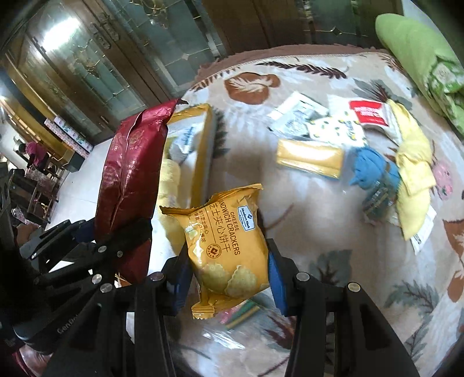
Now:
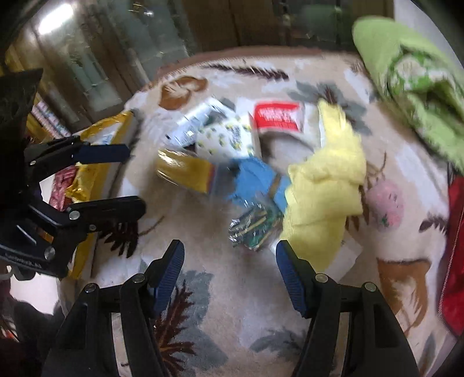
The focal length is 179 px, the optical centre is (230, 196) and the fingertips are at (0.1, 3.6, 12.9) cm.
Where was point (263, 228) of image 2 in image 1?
[387, 202]
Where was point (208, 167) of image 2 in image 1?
[341, 155]
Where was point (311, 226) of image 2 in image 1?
[417, 196]
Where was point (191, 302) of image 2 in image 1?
[336, 280]
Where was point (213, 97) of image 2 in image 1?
[294, 91]
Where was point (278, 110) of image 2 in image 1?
[368, 107]
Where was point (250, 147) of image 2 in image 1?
[364, 138]
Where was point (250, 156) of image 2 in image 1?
[365, 146]
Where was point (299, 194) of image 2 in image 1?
[409, 173]
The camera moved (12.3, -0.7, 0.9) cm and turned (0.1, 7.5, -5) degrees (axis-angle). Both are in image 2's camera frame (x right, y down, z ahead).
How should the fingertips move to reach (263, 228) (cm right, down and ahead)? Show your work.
Same point in image 1: (387, 202)
Lens distortion: too large to triangulate
Depth ≈ 15.5 cm
Right of the camera = (x − centre x) × depth ÷ focal length = (263 − 230) × 15.5 ÷ 179 = 2.9 cm
Down from the camera = (y − centre y) × depth ÷ focal length = (228 − 196) × 15.5 ÷ 179 = 2.8 cm
Offset = (right, down, depth) − fingertips = (2.9, 2.8, 15.5) − (0.1, 3.6, 12.9) = (2.8, -0.8, 2.6) cm
Between the fingers? no
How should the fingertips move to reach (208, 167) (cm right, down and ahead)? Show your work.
Same point in image 1: (341, 155)
Lens distortion: too large to triangulate
Depth ≈ 16.7 cm
Right of the camera = (x − centre x) × depth ÷ focal length = (208 − 230) × 16.7 ÷ 179 = -2.1 cm
Down from the camera = (y − centre y) × depth ÷ focal length = (167 − 196) × 16.7 ÷ 179 = -2.7 cm
Offset = (right, down, depth) − fingertips = (-2.1, -2.7, 16.7) − (0.1, 3.6, 12.9) = (-2.2, -6.3, 3.8) cm
Between the fingers? no
